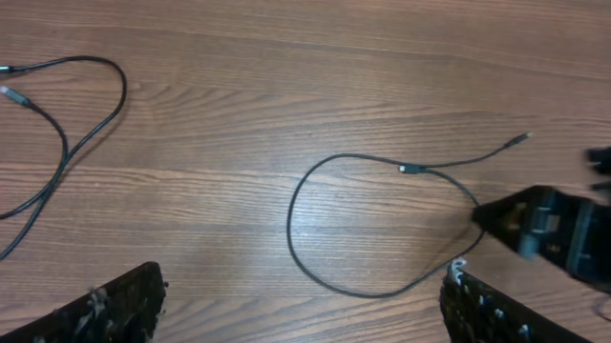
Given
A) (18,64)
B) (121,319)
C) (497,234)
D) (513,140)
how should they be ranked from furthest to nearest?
(513,140) > (18,64) > (497,234) > (121,319)

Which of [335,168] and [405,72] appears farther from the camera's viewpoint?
[405,72]

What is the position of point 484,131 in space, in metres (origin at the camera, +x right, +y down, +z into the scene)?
(0.290, -0.067, 0.503)

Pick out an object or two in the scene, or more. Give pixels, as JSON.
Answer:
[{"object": "looped cable", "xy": [288, 219]}]

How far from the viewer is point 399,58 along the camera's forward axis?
0.51m

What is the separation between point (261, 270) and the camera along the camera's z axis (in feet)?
1.30

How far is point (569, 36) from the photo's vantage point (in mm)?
588

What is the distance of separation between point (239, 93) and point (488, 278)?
448 millimetres

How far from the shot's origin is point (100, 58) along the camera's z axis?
425 millimetres

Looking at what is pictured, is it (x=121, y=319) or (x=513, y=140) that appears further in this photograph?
(x=513, y=140)

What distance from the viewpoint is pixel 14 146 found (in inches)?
15.11

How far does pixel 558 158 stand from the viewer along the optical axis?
514 mm

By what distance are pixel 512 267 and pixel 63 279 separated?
1.954ft

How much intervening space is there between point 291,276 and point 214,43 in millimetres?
355

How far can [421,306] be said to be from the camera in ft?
1.37

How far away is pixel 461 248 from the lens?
0.45 meters

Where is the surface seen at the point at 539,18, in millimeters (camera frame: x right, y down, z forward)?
(447, -295, 588)

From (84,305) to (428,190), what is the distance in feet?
1.50
